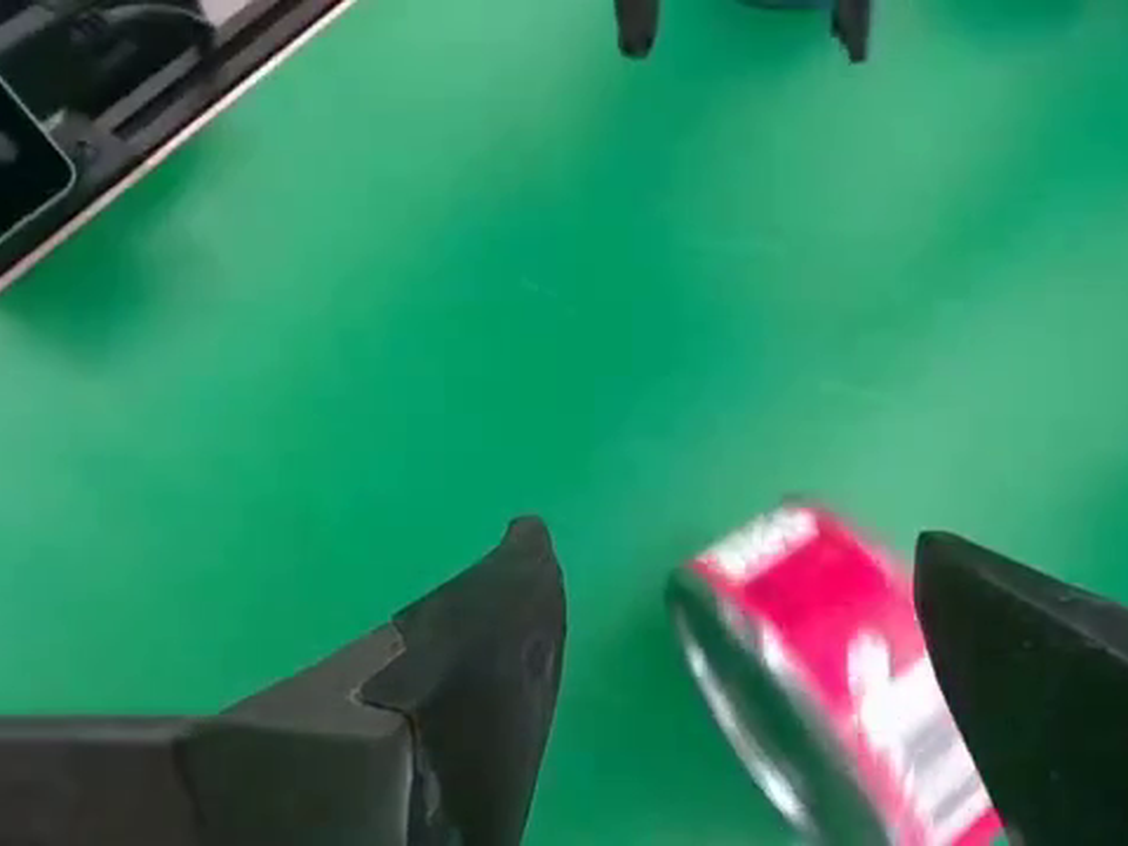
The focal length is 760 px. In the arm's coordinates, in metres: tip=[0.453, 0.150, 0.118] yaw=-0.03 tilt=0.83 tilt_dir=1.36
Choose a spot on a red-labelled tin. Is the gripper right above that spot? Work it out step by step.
Red-labelled tin: pixel (793, 607)
Spot straight below the gripper: (638, 672)
Offset right in the image ≈ 0.021 m
Offset up in the image ≈ 0.004 m
Image right, in the arm's axes = (cos(yaw), sin(yaw)) = (cos(-0.03), sin(-0.03)) = (1.000, -0.030)
Image up, in the arm's axes = (-sin(yaw), cos(yaw)) = (0.030, 1.000)
Move = offset right × image right + offset up × image up = 0.021 × (1.000, -0.030) + 0.004 × (0.030, 1.000) = (0.021, 0.003) m
New position = tip + move = (0.453, 0.150) + (0.021, 0.003) = (0.474, 0.153) m
Length of the move = √(0.021² + 0.003²) = 0.021 m
Lined up (within 0.02 m)? 0.021 ≥ 0.02, so no
